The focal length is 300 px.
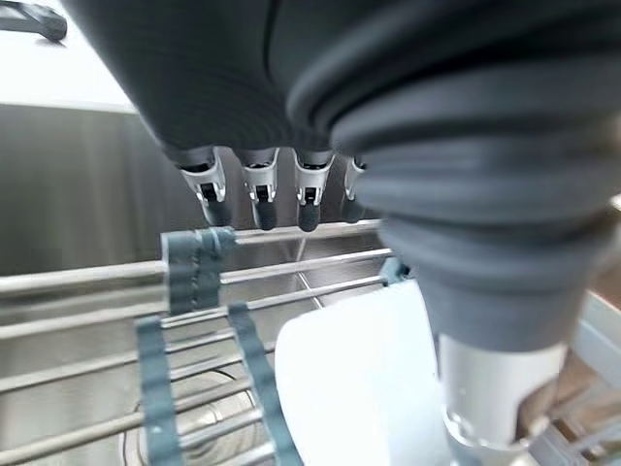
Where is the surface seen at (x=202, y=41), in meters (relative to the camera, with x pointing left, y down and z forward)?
(0.021, -0.039, 0.056)

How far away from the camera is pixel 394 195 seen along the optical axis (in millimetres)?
62

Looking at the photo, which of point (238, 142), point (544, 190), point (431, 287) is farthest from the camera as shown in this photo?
point (238, 142)

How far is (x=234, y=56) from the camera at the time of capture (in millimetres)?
60

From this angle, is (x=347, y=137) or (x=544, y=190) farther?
(x=347, y=137)

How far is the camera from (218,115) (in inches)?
3.16

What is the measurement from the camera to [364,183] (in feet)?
0.233

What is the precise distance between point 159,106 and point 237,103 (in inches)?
0.75

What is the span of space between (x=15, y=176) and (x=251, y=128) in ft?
0.901

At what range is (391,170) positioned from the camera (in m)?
0.062

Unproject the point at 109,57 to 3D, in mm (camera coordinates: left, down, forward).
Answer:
(40, -37, 58)

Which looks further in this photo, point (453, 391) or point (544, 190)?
point (453, 391)

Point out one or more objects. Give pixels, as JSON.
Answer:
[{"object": "cup", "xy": [359, 379]}, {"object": "bars", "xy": [98, 275]}]

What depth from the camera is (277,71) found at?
63mm

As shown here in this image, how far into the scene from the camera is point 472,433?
76 mm

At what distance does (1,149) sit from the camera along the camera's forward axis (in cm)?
23.1

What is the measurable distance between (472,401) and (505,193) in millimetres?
50

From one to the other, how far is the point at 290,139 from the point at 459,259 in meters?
0.065
